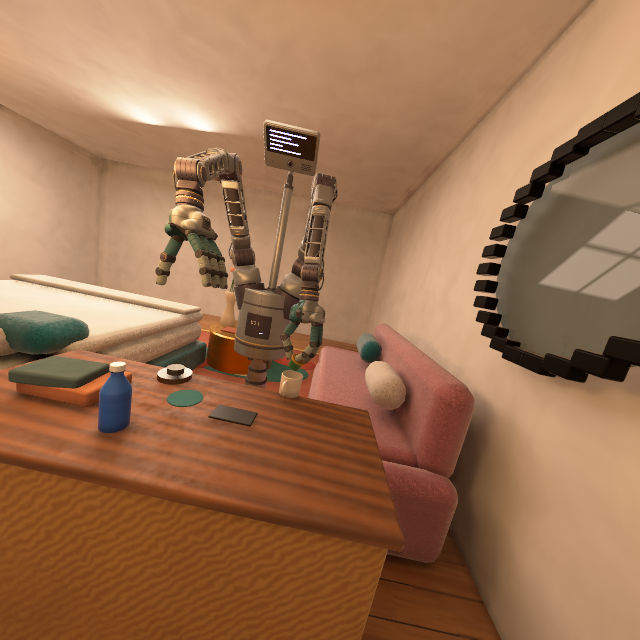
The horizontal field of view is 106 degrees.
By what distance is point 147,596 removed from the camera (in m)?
0.576

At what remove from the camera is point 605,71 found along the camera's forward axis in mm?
1076

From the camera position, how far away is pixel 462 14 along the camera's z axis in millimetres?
1385

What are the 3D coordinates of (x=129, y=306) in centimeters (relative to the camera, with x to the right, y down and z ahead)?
(-199.2, -14.1, 248.1)

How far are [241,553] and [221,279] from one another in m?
0.726

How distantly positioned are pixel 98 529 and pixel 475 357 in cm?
185.3

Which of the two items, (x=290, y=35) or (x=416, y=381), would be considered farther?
(x=290, y=35)

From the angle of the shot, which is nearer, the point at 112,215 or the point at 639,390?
the point at 639,390

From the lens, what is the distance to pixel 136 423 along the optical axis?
26.32 inches

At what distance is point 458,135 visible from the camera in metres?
2.367

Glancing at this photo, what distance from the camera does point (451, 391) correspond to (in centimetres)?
121.4

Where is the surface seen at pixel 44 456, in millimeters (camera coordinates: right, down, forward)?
(-604, 299, 521)

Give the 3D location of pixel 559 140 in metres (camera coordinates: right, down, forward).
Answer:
(1.260, -0.944, 1.249)

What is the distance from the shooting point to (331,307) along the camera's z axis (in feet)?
18.199

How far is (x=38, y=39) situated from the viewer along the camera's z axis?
222.3cm

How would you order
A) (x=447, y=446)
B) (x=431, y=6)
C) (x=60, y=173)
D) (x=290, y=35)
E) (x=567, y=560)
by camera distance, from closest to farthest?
1. (x=567, y=560)
2. (x=447, y=446)
3. (x=431, y=6)
4. (x=290, y=35)
5. (x=60, y=173)

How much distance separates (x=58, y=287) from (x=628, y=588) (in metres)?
4.339

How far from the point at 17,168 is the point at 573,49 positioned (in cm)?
709.3

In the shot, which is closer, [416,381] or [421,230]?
[416,381]

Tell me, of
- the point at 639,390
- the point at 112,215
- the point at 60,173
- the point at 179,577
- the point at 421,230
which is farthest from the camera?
the point at 112,215

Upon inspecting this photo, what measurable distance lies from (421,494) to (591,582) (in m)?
0.546

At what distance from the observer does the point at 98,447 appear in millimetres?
569

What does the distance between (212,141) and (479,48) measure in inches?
133.35
